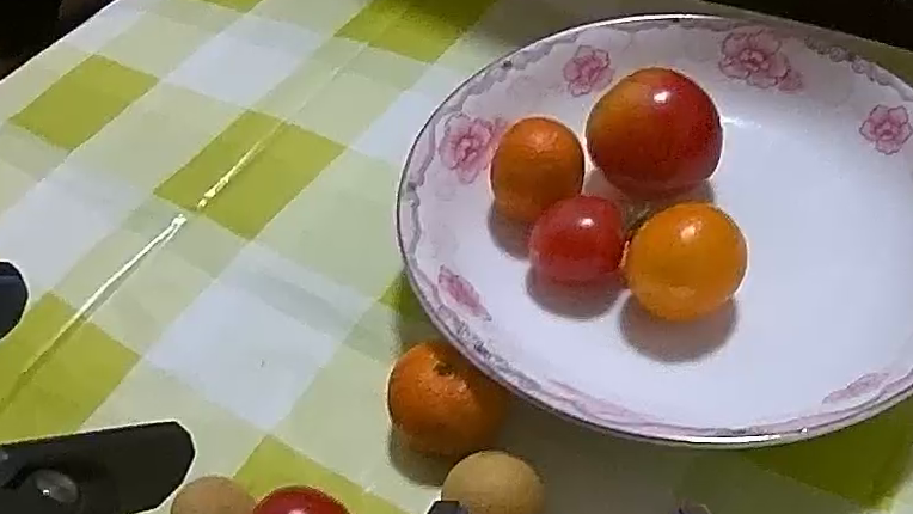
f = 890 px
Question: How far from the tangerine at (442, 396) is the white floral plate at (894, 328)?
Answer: Around 13.0 centimeters

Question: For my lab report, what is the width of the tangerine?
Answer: Around 3.4 centimeters

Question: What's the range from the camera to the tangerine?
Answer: Around 22.9 centimeters

